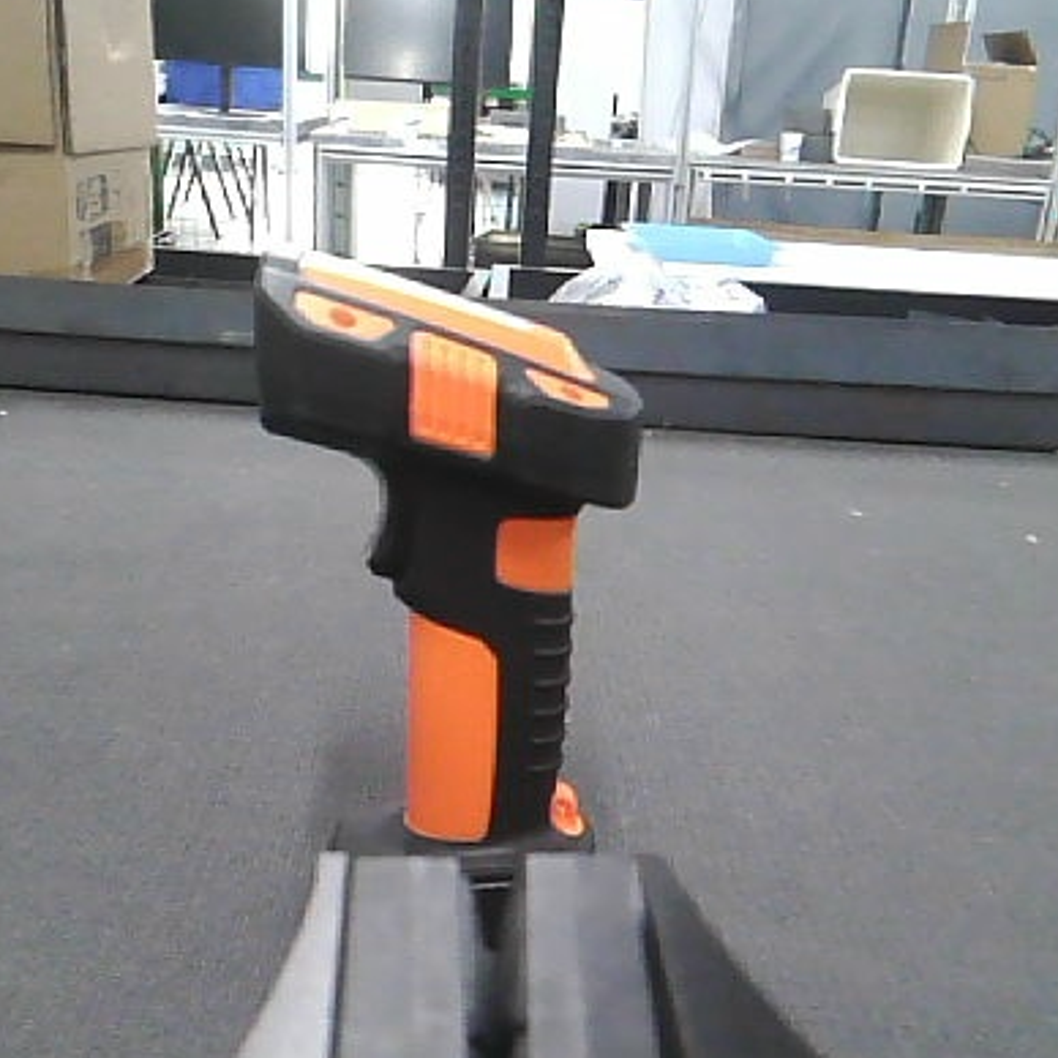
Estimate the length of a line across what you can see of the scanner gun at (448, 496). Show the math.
True span ≈ 15.3 cm
Edges: (448, 293), (448, 838)
Span in the image = 838 - 293 = 545 px
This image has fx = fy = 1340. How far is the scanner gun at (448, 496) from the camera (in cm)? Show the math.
Distance from the camera = focal length · true span / span in the image = 1340 · 15.3 / 545 = 37.6 cm
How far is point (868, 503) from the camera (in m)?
0.820
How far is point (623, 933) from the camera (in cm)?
10.7
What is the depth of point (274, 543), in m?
0.699
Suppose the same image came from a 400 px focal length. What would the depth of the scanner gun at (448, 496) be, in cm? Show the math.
Distance from the camera = focal length · true span / span in the image = 400 · 15.3 / 545 = 11.2 cm
